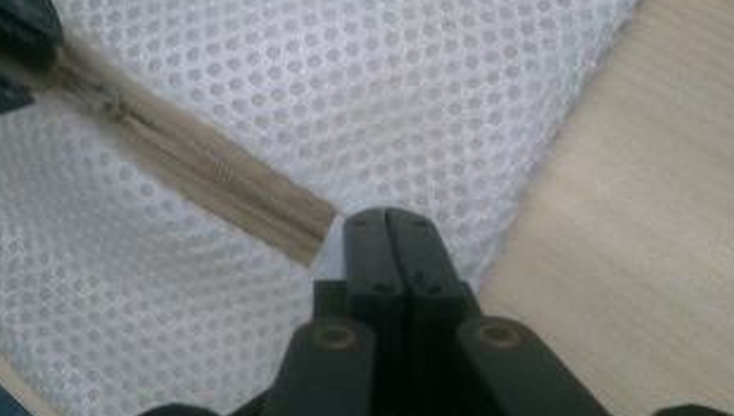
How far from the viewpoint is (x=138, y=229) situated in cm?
11.2

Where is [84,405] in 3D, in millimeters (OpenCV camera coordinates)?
(-63, 44, 110)

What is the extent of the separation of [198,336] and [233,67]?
6.0 centimetres

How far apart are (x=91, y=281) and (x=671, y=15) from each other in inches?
5.53

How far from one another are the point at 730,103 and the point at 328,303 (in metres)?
0.095

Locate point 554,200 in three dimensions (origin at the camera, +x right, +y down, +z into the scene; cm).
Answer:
(4.0, -0.1, 11.3)

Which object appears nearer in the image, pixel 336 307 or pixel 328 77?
pixel 336 307

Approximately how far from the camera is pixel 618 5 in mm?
108

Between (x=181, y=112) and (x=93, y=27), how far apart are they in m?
0.033

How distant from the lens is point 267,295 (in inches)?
4.29

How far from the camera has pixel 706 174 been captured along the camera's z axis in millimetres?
110

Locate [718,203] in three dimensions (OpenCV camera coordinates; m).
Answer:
(0.072, -0.001, 0.110)

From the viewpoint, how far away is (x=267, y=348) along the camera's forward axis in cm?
10.5

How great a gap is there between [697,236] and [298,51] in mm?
93

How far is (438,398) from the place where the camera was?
0.070 meters

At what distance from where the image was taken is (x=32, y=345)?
0.114 meters

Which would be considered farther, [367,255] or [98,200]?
[98,200]

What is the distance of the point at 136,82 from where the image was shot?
118 millimetres

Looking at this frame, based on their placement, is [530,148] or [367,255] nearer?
[367,255]

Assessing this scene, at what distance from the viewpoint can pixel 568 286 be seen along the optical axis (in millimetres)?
111

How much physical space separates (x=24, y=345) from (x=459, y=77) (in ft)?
0.381
